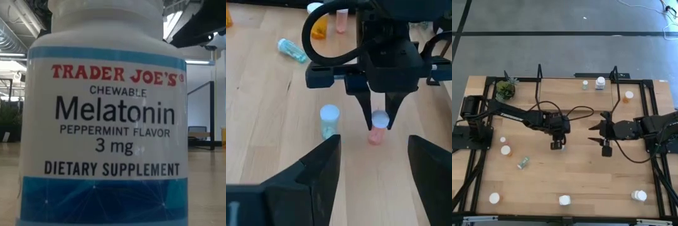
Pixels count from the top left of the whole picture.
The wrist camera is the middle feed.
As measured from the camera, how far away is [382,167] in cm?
30.1

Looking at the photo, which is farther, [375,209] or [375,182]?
[375,182]

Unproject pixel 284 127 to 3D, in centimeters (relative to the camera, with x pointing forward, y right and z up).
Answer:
(33.4, -8.6, -2.4)

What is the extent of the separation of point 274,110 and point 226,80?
0.12m

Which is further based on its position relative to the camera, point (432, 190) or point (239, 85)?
point (239, 85)

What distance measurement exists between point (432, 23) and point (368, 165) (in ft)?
1.57

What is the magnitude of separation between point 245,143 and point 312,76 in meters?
0.16

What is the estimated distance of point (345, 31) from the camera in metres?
0.50

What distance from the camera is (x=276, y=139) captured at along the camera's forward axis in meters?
0.32

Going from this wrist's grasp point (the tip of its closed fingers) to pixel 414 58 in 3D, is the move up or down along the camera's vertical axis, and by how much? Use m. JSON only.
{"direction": "up", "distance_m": 0.068}

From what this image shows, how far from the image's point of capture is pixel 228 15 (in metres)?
0.48

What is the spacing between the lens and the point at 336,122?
28.4 centimetres

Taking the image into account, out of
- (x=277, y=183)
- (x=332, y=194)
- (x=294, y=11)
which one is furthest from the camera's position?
(x=294, y=11)

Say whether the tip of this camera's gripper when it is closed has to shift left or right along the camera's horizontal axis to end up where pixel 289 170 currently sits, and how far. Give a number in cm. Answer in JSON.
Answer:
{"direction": "left", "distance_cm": 3.6}

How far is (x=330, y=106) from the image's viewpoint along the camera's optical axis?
287 mm

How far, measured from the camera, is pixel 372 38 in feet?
0.69

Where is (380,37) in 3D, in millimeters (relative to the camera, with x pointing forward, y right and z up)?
(207, 43, 78)

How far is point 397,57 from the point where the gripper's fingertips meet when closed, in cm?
11.0

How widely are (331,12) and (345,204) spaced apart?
49.0cm

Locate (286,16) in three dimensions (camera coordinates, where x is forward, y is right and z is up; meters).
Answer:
(0.532, -0.134, 0.250)

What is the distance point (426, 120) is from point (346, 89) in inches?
7.56

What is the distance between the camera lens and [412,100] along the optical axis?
15.12 inches

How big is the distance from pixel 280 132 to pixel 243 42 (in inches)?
9.97

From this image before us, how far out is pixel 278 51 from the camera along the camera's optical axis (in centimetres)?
44.6

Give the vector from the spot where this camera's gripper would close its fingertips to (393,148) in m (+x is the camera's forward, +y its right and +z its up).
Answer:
(0.213, 0.069, -0.039)

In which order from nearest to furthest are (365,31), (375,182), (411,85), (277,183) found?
1. (277,183)
2. (411,85)
3. (365,31)
4. (375,182)

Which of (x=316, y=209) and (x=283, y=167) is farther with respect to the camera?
(x=283, y=167)
